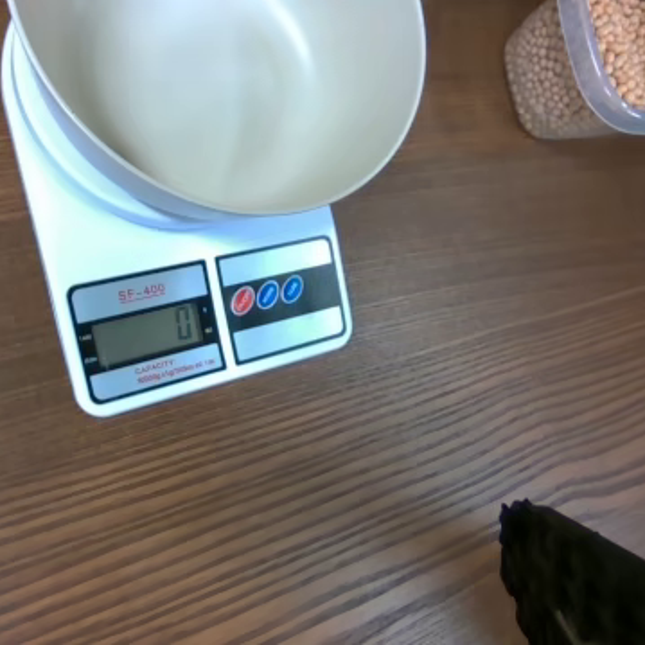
The Euclidean distance from the gripper fingertips to the scale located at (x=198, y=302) is 7.7 inches.
The distance between the lens and the display is 10.9 inches.
With respect to the fingers, the display is located on the left.
